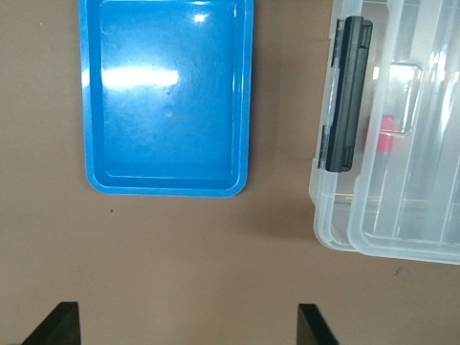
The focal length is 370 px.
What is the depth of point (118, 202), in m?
0.645
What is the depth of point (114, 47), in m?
0.589
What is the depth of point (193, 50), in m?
0.587
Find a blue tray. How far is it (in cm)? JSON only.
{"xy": [166, 40], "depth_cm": 58.5}
